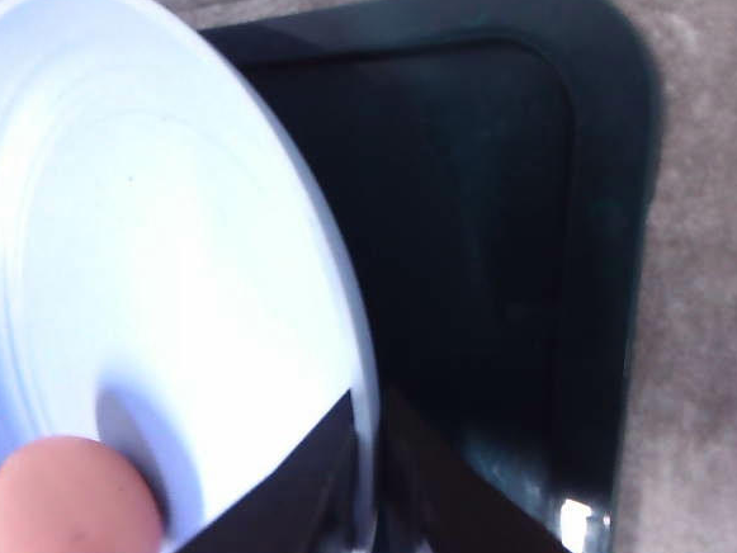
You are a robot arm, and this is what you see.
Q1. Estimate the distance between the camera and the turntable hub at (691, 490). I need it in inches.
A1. not visible

